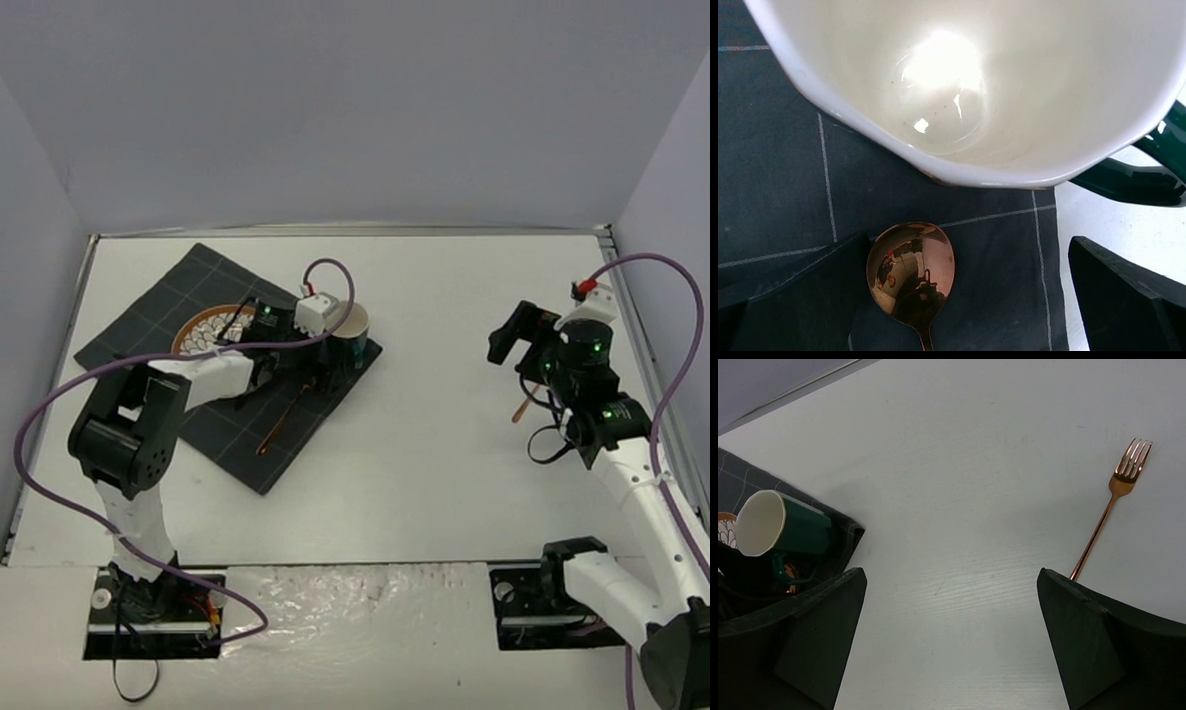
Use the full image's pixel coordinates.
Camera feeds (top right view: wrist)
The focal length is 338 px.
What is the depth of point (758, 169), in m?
0.141
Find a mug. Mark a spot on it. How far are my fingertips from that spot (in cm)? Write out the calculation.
Where the fingertips would meet: pixel (969, 243), depth: about 14.9 cm
Mug: pixel (994, 78), depth: about 15.7 cm
Forward = object depth - fingertip depth = 15.7 - 14.9 = 0.8 cm
Right of the fingertips: about 1.1 cm
Down from the fingertips: about -7.6 cm
Straight-line distance = sqrt(forward^2 + right^2 + down^2) = sqrt(0.8^2 + 1.1^2 + (-7.6)^2) = 7.7 cm
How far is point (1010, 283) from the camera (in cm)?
16.8
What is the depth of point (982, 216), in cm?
16.5
